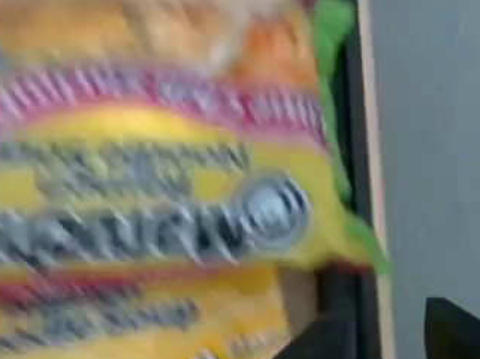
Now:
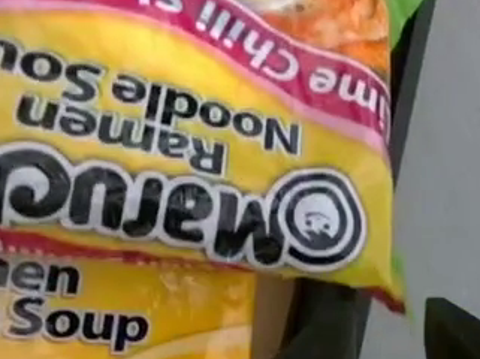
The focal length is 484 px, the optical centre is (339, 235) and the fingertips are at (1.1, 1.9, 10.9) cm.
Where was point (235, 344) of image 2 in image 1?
[270, 306]
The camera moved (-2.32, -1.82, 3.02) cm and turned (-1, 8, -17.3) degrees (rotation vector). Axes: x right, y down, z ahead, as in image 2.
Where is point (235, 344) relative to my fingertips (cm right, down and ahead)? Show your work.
Match in image 1: (270, 306)
Lens distortion: small
Without the rotation = (270, 306) rotated by (1, -8, 17.3) degrees = (183, 265)
Disparity in y = 265 − 344 = -79 px
Pixels from centre = 265 − 235 = 30 px
Depth = (focal length × move down − pixels from centre × move ahead) ÷ disparity = (484 × (-1.82) − 30 × 3.02) ÷ (-79) = (-880.88 − 90.6) ÷ (-79) = -971.48 ÷ (-79) = 12.3 cm
Right of the camera = (x − centre x) × depth ÷ focal length = (235 − 339) × 12.3 ÷ 484 = -2.6 cm
Down from the camera = (y − centre y) × depth ÷ focal length = (344 − 235) × 12.3 ÷ 484 = 2.8 cm
From the fingertips = (right, down, depth) − fingertips = (-2.6, 2.8, 12.3) − (1.1, 1.9, 10.9) = (-3.7, 0.9, 1.4) cm
Is that point where the fingertips would close? maybe
